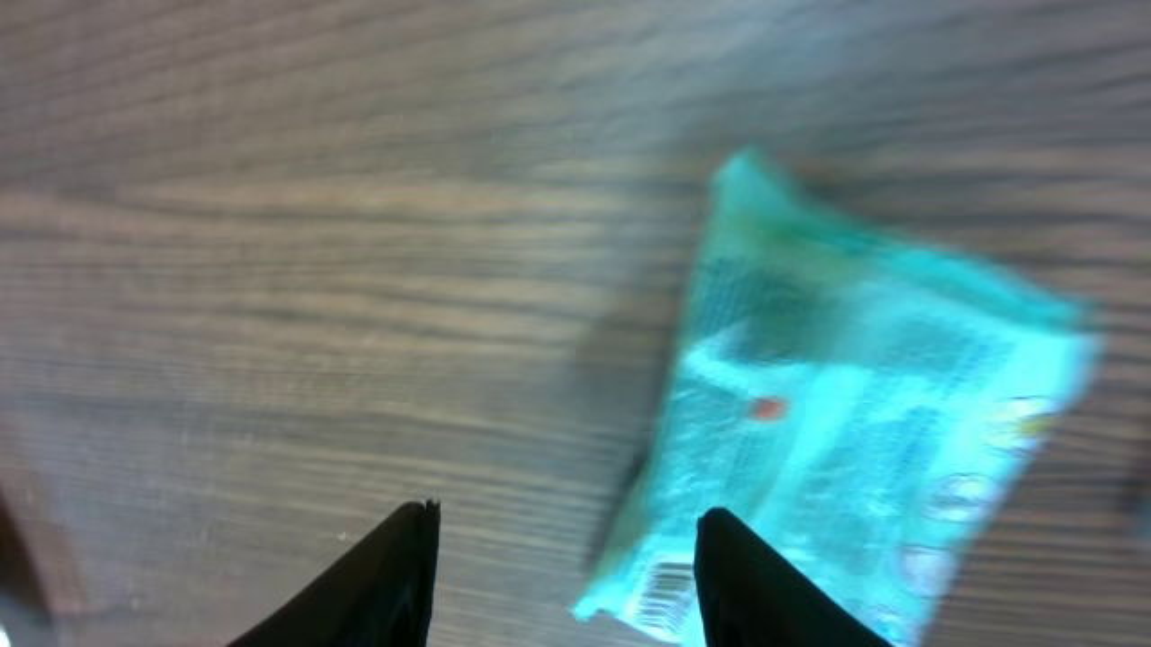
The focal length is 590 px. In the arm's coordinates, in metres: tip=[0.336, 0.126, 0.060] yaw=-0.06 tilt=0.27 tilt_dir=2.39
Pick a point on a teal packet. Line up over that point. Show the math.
Teal packet: pixel (882, 365)
Spot straight below the gripper: (623, 391)
Gap right in the picture ≈ 0.059 m
Gap up in the picture ≈ 0.016 m
Picture right, in the arm's axes = (cos(yaw), sin(yaw)) = (cos(-0.06), sin(-0.06)) = (0.998, -0.060)
Picture up, in the arm's axes = (-sin(yaw), cos(yaw)) = (0.060, 0.998)
Move = gap right × picture right + gap up × picture up = 0.059 × (0.998, -0.060) + 0.016 × (0.060, 0.998) = (0.060, 0.012) m
New position = tip + move = (0.336, 0.126) + (0.060, 0.012) = (0.396, 0.138) m
Distance to move = √(0.060² + 0.012²) = 0.061 m
Lined up to begin with (within 0.02 m)? 0.061 ≥ 0.02, so no
